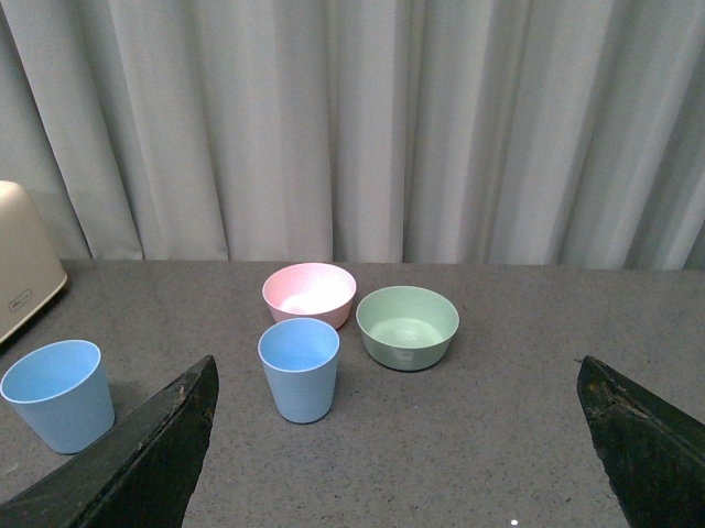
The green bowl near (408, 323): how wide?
11.3 centimetres.
